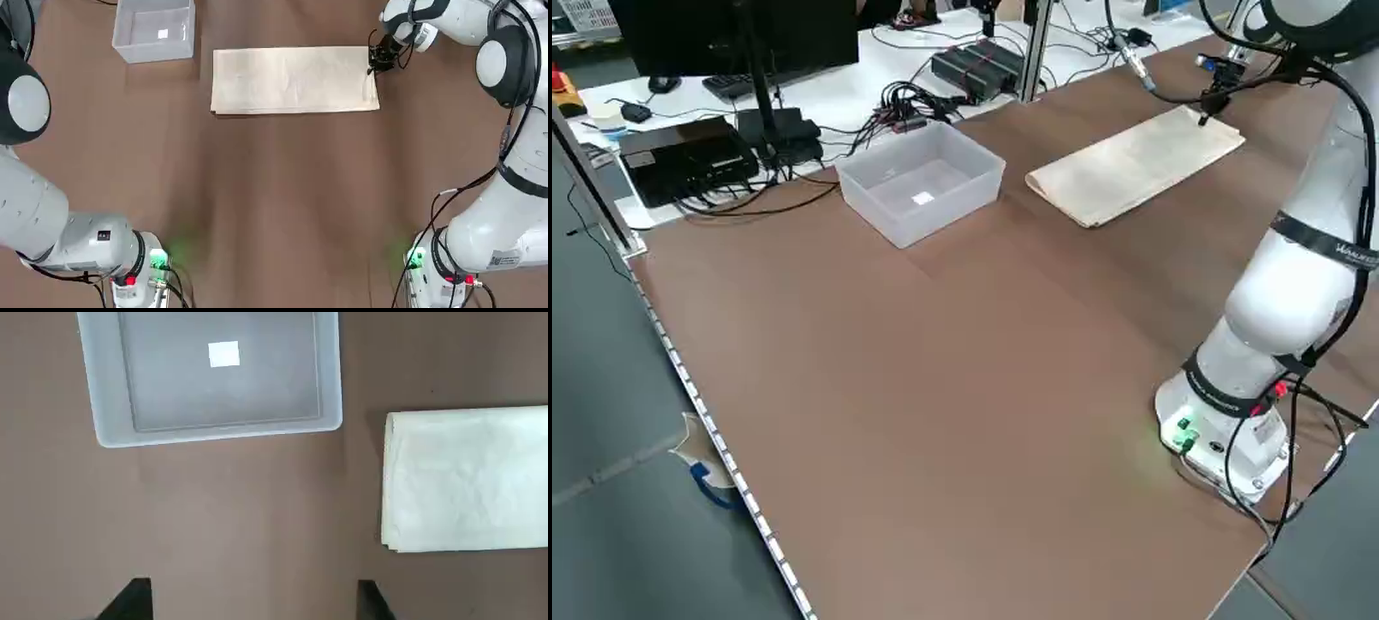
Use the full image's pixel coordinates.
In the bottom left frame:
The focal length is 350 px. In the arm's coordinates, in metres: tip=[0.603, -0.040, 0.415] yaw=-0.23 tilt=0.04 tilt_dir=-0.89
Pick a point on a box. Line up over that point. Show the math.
Box: pixel (215, 433)
Going straight down, the gripper lands at: (266, 464)
Offset right in the picture ≈ -0.071 m
Offset up in the picture ≈ 0.053 m
Picture right, in the arm's axes = (cos(yaw), sin(yaw)) = (cos(-0.23), sin(-0.23)) = (0.974, -0.228)
Picture up, in the arm's axes = (-sin(yaw), cos(yaw)) = (0.228, 0.974)
Move = offset right × picture right + offset up × picture up = -0.071 × (0.974, -0.228) + 0.053 × (0.228, 0.974) = (-0.057, 0.068) m
Target = tip + move = (0.603, -0.040) + (-0.057, 0.068) = (0.546, 0.028) m
Distance to move = √((-0.057)² + 0.068²) = 0.089 m
Lined up before moving (within 0.02 m)? 0.089 ≥ 0.02, so no
